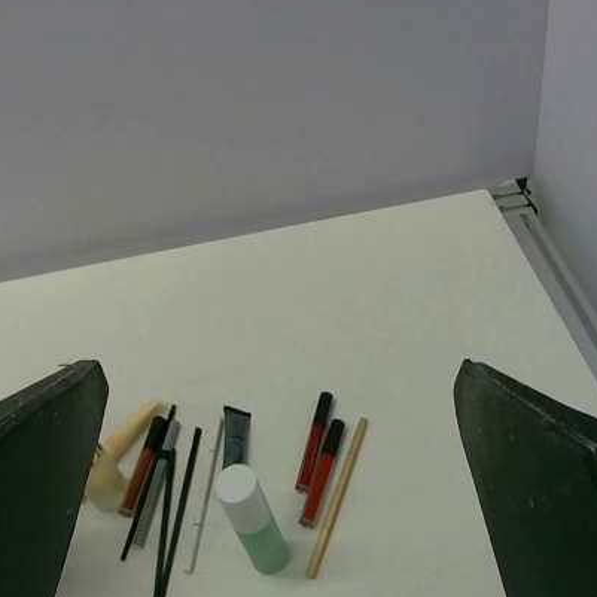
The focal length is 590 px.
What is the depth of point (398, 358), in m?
0.60
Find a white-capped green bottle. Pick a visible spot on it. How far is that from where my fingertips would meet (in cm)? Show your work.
Where the fingertips would meet: at (276, 373), depth ≈ 14.9 cm
White-capped green bottle: at (240, 493), depth ≈ 39.3 cm
Ahead = object depth - fingertip depth = 39.3 - 14.9 = 24.4 cm
Right of the fingertips ≈ -2.4 cm
Down from the fingertips ≈ 11.5 cm
Total distance = √(ahead² + right² + down²) = √(24.4² + (-2.4)² + 11.5²) = 27.1 cm
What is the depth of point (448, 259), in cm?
68.7
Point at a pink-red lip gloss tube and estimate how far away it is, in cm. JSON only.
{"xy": [322, 413], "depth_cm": 55.7}
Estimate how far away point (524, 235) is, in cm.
71.9
